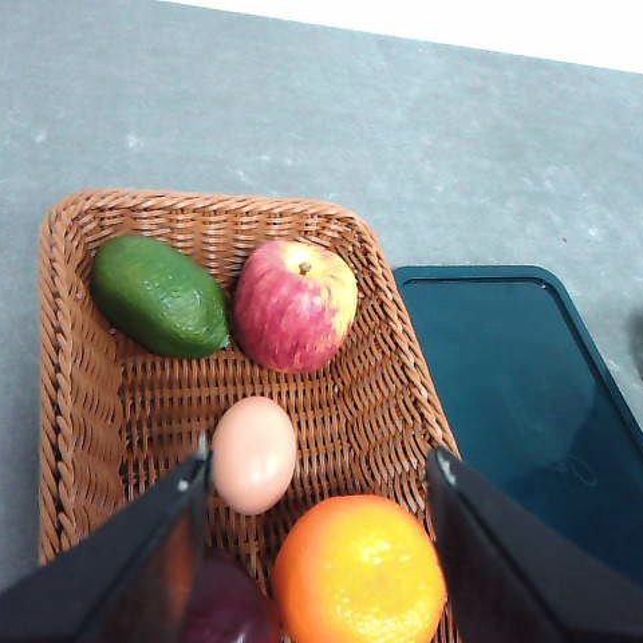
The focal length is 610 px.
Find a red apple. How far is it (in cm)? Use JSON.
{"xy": [295, 304], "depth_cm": 32.5}
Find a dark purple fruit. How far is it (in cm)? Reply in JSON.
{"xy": [225, 608], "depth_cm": 23.8}
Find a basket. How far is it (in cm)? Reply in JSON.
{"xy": [62, 335], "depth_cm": 28.9}
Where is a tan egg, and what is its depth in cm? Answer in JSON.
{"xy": [252, 456], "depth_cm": 29.8}
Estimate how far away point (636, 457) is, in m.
0.433
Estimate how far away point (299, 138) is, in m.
0.533
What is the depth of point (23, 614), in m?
0.072
